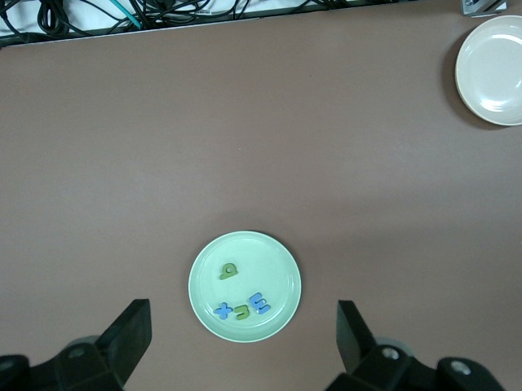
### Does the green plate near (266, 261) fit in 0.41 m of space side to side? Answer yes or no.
Yes

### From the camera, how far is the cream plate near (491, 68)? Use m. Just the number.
0.590

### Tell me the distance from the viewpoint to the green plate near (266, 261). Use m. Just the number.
0.583

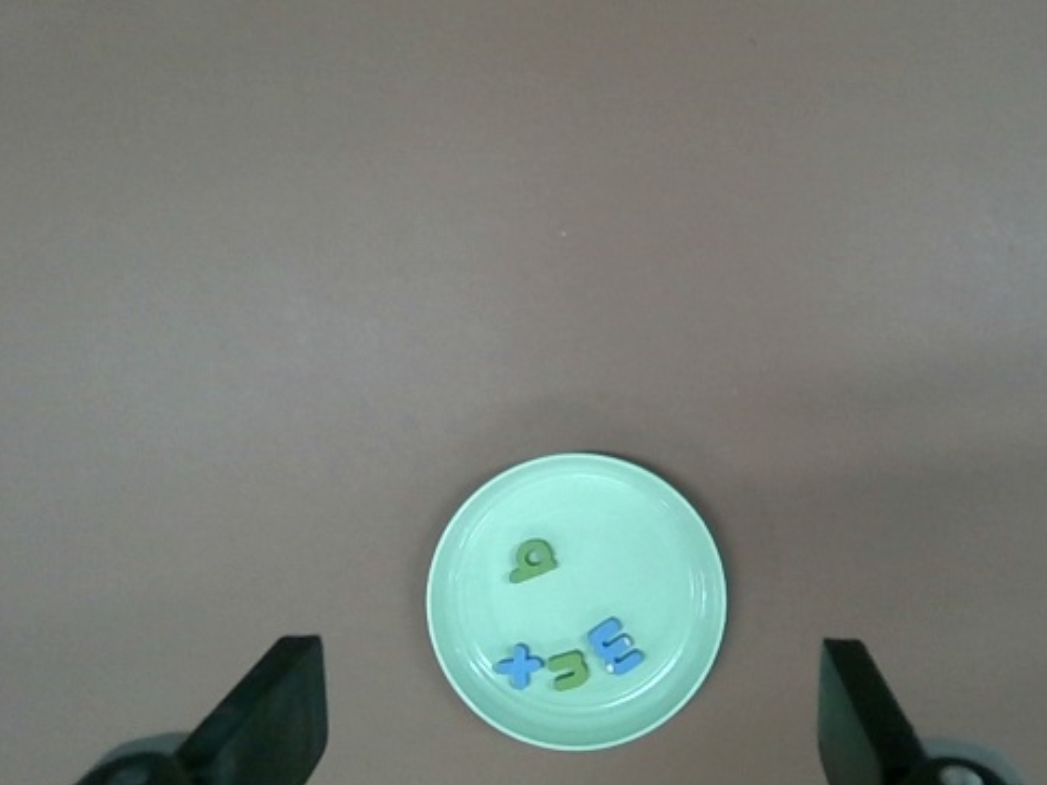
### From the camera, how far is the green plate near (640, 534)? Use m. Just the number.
0.583

